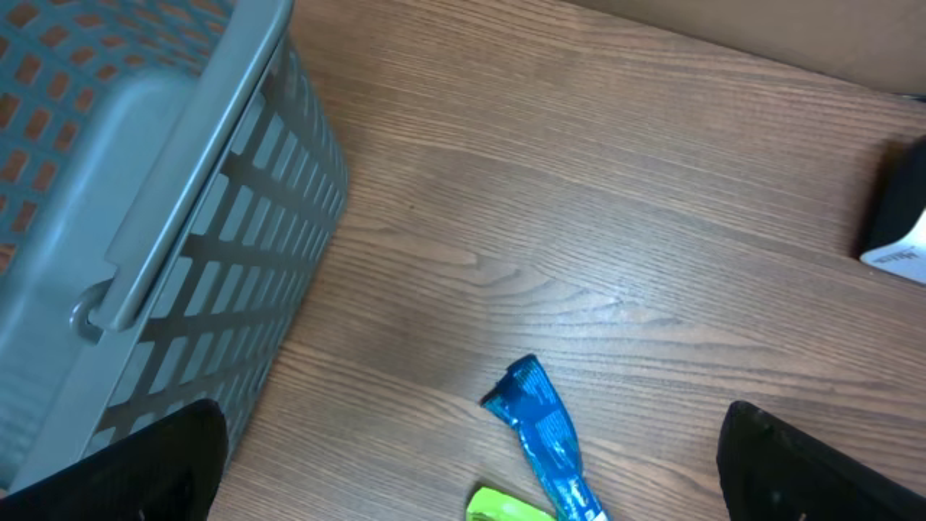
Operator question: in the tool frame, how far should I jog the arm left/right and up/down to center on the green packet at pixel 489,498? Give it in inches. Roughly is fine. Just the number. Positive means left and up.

-1, -11

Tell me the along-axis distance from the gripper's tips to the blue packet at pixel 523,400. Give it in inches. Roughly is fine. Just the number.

9

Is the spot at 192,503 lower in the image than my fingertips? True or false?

True

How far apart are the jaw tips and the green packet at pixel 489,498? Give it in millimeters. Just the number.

341

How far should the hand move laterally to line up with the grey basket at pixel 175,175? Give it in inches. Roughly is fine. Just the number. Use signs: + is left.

+3

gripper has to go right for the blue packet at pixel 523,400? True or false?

True

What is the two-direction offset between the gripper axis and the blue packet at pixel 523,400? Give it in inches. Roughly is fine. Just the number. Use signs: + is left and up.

-2, -8

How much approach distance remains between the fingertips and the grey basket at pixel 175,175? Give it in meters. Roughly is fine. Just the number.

0.07

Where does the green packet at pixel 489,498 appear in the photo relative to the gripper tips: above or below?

Below

